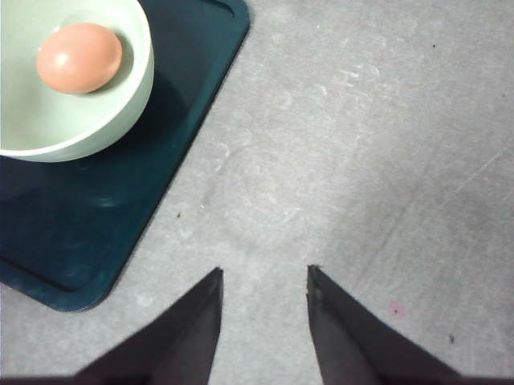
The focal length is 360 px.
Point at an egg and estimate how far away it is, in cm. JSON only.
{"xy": [79, 58], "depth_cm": 24.0}
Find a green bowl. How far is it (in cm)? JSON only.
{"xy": [49, 124], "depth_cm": 25.6}
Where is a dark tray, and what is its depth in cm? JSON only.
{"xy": [74, 216], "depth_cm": 25.3}
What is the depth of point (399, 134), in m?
0.269
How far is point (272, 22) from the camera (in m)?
0.298
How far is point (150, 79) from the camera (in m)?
0.220
